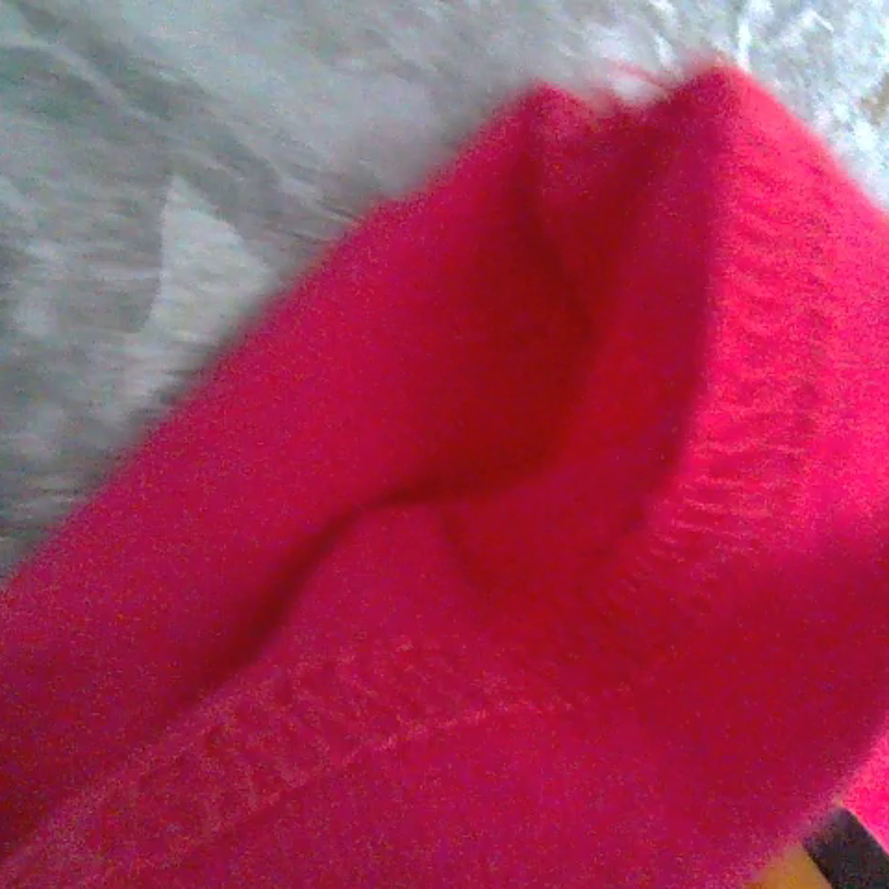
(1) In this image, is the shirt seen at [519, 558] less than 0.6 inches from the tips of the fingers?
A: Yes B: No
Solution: B
